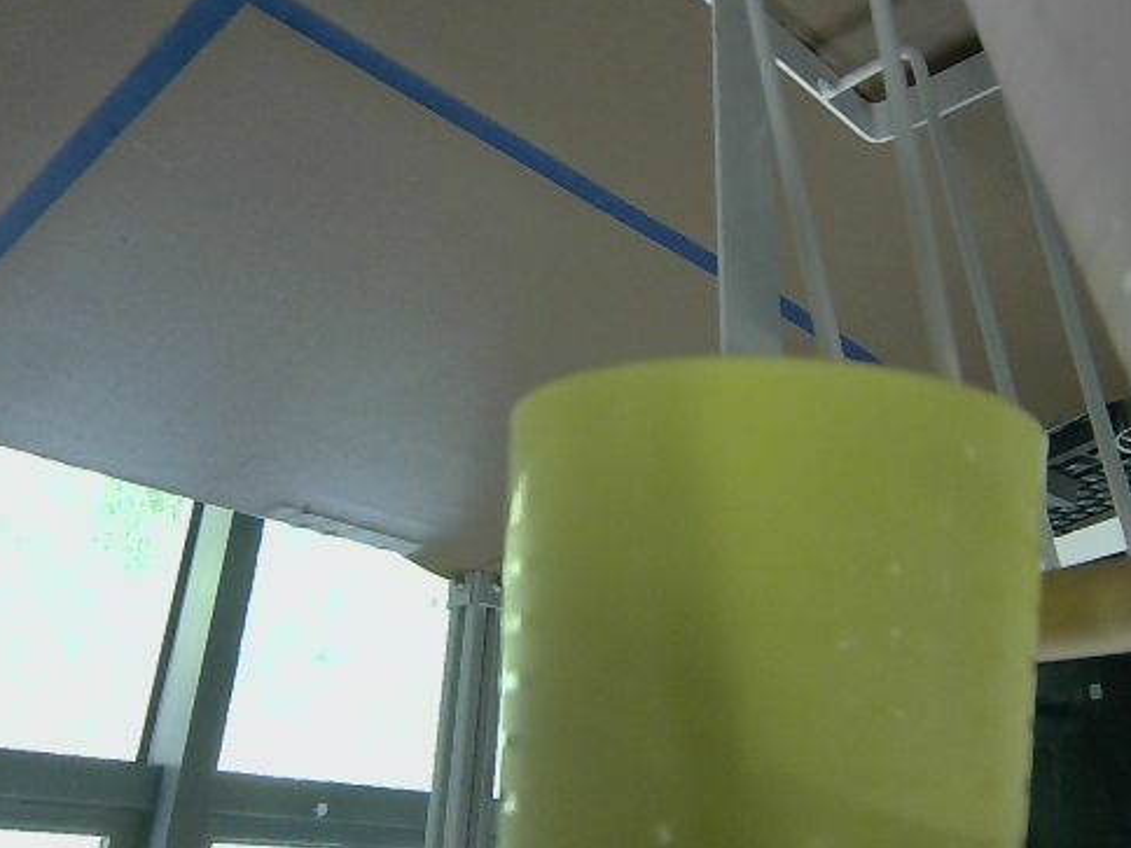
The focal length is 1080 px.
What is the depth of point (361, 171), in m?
0.351
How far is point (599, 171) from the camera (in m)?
0.349
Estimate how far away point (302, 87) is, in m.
0.315
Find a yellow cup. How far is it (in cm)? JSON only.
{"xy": [769, 578], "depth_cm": 8.4}
